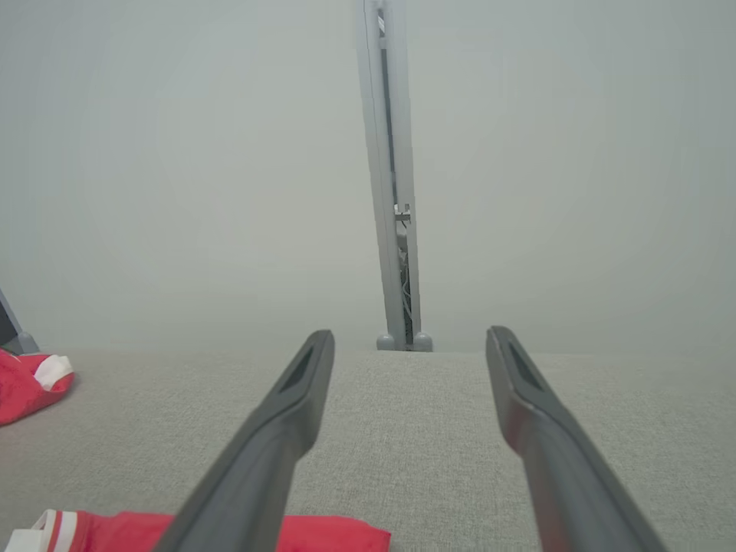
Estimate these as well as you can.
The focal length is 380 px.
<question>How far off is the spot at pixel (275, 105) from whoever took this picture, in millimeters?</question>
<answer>approximately 663 mm</answer>
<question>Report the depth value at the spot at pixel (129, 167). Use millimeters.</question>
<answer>approximately 780 mm</answer>
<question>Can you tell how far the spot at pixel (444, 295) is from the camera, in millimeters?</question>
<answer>approximately 722 mm</answer>
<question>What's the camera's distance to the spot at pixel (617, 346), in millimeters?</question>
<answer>approximately 662 mm</answer>
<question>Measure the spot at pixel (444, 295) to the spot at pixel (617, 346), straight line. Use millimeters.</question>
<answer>approximately 337 mm</answer>
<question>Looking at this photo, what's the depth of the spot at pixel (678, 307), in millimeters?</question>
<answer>approximately 604 mm</answer>
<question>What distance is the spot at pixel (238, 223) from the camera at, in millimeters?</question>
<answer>approximately 765 mm</answer>
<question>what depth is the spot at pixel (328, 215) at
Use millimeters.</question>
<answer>approximately 712 mm</answer>
